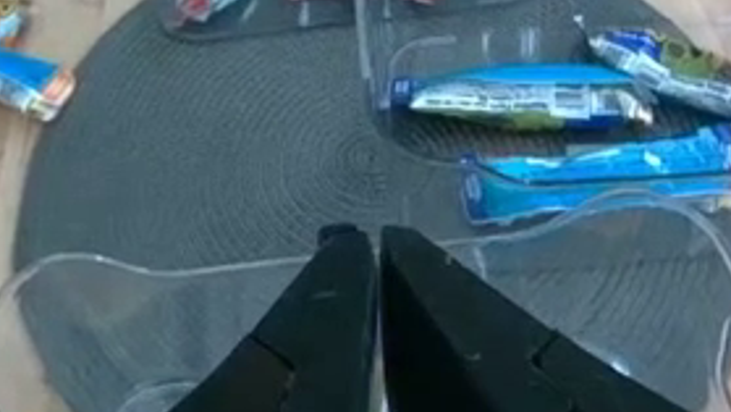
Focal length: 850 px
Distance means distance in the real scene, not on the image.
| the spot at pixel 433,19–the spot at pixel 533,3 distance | 6 cm. |
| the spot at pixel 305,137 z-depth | 46 cm. |
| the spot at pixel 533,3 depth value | 50 cm. |
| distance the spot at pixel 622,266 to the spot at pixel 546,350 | 35 cm. |
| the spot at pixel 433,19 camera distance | 49 cm. |
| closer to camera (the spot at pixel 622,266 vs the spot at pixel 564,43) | The spot at pixel 622,266. |
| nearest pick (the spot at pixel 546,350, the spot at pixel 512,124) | The spot at pixel 546,350. |
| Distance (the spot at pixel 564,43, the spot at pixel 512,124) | 7 cm. |
